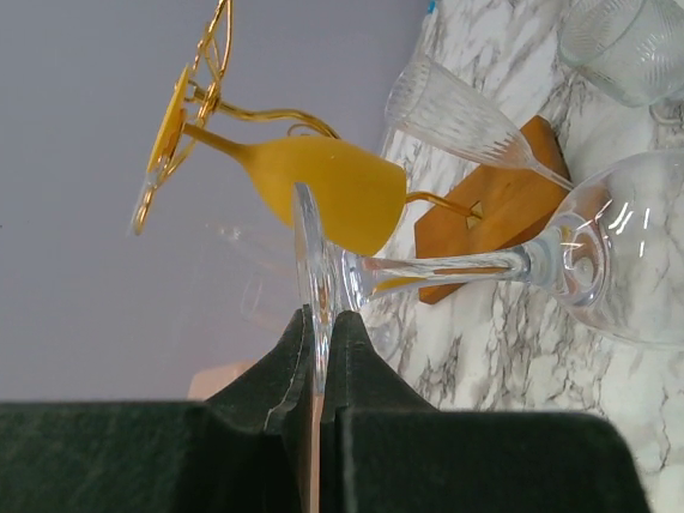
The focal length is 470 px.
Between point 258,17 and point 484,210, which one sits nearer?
point 484,210

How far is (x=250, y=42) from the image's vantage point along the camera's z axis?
0.749 meters

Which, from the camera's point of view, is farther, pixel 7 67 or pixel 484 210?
pixel 7 67

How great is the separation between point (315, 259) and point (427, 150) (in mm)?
595

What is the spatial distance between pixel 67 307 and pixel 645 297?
706mm

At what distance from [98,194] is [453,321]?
518 millimetres

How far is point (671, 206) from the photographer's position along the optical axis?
150 mm

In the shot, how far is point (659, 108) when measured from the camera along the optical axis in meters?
0.384

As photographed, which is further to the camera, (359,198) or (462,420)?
(359,198)

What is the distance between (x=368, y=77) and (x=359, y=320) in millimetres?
784

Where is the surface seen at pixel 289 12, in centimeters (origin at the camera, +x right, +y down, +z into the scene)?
(-8.6, -39.9, 77.2)

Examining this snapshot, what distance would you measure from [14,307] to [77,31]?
0.384 meters

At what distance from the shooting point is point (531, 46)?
22.16 inches

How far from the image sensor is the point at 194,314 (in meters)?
0.736

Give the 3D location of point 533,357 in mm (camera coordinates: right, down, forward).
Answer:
(173, 91, 417)

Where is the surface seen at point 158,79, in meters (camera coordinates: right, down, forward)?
(-0.269, -0.260, 0.695)

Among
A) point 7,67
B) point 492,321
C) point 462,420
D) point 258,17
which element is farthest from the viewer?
point 258,17

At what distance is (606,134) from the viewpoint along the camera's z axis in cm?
42.3

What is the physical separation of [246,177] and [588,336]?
0.556 m

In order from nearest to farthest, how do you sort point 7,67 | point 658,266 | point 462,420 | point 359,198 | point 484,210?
1. point 462,420
2. point 658,266
3. point 359,198
4. point 484,210
5. point 7,67

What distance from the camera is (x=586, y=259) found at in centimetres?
15.8

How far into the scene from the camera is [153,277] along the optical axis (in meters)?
0.707

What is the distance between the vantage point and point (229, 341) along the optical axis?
76.1 centimetres
